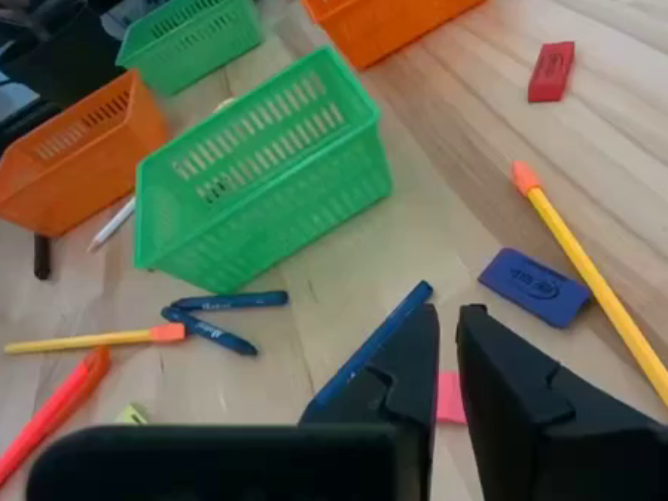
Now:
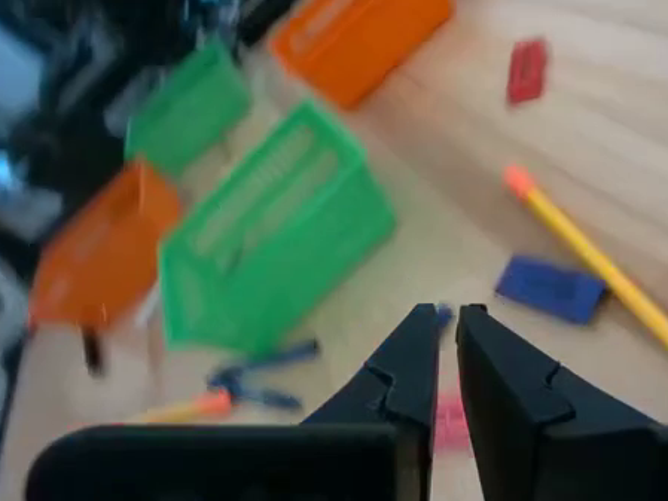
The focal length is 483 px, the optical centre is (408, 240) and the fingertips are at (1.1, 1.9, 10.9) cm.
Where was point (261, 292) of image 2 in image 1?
[241, 229]
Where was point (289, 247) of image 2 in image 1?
[281, 190]
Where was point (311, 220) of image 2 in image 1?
[309, 168]
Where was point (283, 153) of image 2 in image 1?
[286, 98]
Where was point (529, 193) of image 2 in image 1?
[532, 192]
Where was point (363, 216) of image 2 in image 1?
[362, 177]
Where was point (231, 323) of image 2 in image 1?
[202, 256]
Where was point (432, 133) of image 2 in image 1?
[443, 112]
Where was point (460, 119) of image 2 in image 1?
[474, 105]
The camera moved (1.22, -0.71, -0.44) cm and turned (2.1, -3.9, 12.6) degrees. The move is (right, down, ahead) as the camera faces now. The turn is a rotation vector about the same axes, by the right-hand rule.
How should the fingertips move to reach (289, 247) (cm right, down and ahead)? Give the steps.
Match in image 1: (281, 190)
Lens distortion: small
Without the rotation = (281, 190) rotated by (-2.1, 3.9, -12.6) degrees = (310, 233)
Shift in x = 310 − 289 = 21 px
Pixels from centre = 310 − 408 = -98 px
Depth = (focal length × move right − pixels from centre × move ahead) / shift = (483 × 1.22 − (-98) × (-0.44)) / 21 = (589.26 − 43.12) / 21 = 546.14 / 21 = 26.0 cm
Right of the camera = (x − centre x) × depth / focal length = (289 − 408) × 26.0 / 483 = -6.4 cm
Down from the camera = (y − centre y) × depth / focal length = (247 − 240) × 26.0 / 483 = 0.4 cm
From the fingertips = (right, down, depth) − fingertips = (-6.4, 0.4, 26.0) − (1.1, 1.9, 10.9) = (-7.5, -1.5, 15.1) cm
Would closing now pinch that exact spot? no
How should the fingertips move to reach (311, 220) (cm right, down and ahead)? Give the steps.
Match in image 1: (309, 168)
Lens distortion: small
Without the rotation = (309, 168) rotated by (-2.1, 3.9, -12.6) degrees = (332, 206)
Shift in x = 332 − 311 = 21 px
Pixels from centre = 332 − 408 = -76 px
Depth = (focal length × move right − pixels from centre × move ahead) / shift = (483 × 1.22 − (-76) × (-0.44)) / 21 = (589.26 − 33.44) / 21 = 555.82 / 21 = 26.5 cm
Right of the camera = (x − centre x) × depth / focal length = (311 − 408) × 26.5 / 483 = -5.3 cm
Down from the camera = (y − centre y) × depth / focal length = (220 − 240) × 26.5 / 483 = -1.1 cm
From the fingertips = (right, down, depth) − fingertips = (-5.3, -1.1, 26.5) − (1.1, 1.9, 10.9) = (-6.4, -3.0, 15.6) cm
Would closing now pinch that exact spot? no
